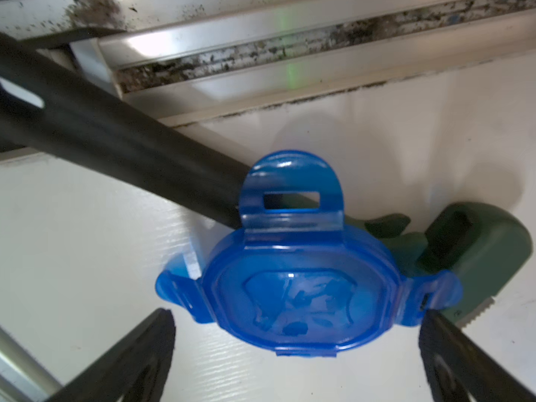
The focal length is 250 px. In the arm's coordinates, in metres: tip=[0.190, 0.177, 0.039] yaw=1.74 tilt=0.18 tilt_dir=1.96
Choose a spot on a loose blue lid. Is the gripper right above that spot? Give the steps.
Loose blue lid: pixel (300, 290)
Spot straight below the gripper: (293, 305)
Gap right in the image: about 0.002 m
Gap up in the image: about 0.008 m
Image right, in the arm's axes = (cos(yaw), sin(yaw)) = (cos(1.74), sin(1.74)) = (-0.168, 0.986)
Image up, in the arm's axes = (-sin(yaw), cos(yaw)) = (-0.986, -0.168)
Move = gap right * image right + gap up * image up = 0.002 * (-0.168, 0.986) + 0.008 * (-0.986, -0.168) = (-0.008, 0.001) m
New position = tip + move = (0.190, 0.177) + (-0.008, 0.001) = (0.182, 0.178) m
Length of the move = sqrt((-0.008)^2 + 0.001^2) = 0.008 m
Lined up (within 0.02 m)? 0.008 < 0.02, so yes
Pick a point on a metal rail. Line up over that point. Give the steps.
Metal rail: pixel (289, 45)
Spot straight below the gripper: (293, 305)
Gap right in the image: about 0.005 m
Gap up in the image: about 0.089 m
Image right, in the arm's axes = (cos(yaw), sin(yaw)) = (cos(1.74), sin(1.74)) = (-0.168, 0.986)
Image up, in the arm's axes = (-sin(yaw), cos(yaw)) = (-0.986, -0.168)
Move = gap right * image right + gap up * image up = 0.005 * (-0.168, 0.986) + 0.089 * (-0.986, -0.168) = (-0.089, -0.010) m
New position = tip + move = (0.190, 0.177) + (-0.089, -0.010) = (0.101, 0.167) m
Length of the move = sqrt((-0.089)^2 + (-0.010)^2) = 0.090 m
Already lined up (within 0.02 m)? 0.090 >= 0.02, so no
